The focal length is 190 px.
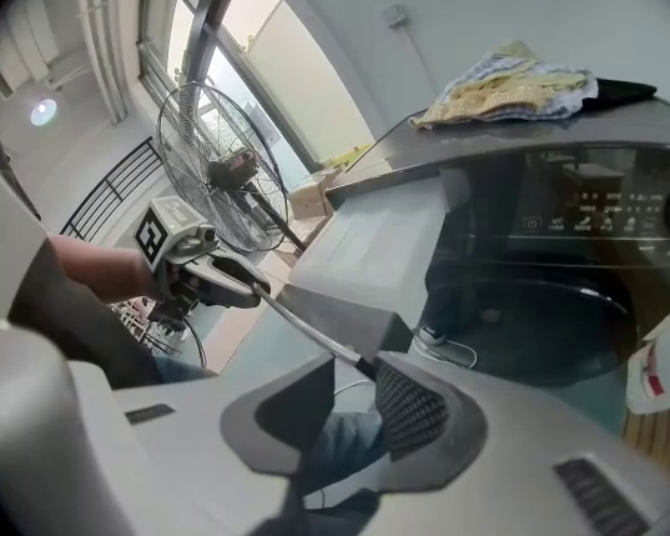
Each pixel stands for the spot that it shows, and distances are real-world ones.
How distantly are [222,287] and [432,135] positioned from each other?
1.163 feet

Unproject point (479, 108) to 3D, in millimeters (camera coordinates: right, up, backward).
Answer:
(171, 196, -146)

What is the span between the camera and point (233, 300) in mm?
228

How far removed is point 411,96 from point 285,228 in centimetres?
85.5

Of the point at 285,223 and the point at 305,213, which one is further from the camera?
the point at 305,213

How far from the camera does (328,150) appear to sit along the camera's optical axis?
1568mm

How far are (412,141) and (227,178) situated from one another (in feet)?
2.435

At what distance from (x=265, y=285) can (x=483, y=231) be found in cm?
29.1

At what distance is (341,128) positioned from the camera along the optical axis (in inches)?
50.92

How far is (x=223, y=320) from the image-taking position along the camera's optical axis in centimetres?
242.5

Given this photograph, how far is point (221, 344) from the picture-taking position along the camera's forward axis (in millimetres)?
2069

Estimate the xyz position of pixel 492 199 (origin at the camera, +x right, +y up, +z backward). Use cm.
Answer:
(15.4, 6.8, -14.2)

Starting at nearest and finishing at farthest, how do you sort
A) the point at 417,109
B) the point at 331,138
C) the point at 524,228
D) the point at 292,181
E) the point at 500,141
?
the point at 500,141 → the point at 524,228 → the point at 417,109 → the point at 331,138 → the point at 292,181

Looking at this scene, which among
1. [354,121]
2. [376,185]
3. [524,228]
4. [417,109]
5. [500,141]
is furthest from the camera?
[354,121]

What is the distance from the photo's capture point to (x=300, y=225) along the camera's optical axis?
153.0 centimetres

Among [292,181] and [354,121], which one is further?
[292,181]

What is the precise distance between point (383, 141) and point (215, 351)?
8.673 feet

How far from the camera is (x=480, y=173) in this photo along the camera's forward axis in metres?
0.133

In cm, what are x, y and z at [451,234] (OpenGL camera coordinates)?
(14.2, 4.1, -20.4)

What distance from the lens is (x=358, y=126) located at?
120.2 centimetres

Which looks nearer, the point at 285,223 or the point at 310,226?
the point at 285,223

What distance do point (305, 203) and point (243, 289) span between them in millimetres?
1381

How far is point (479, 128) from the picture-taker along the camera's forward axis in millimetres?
155
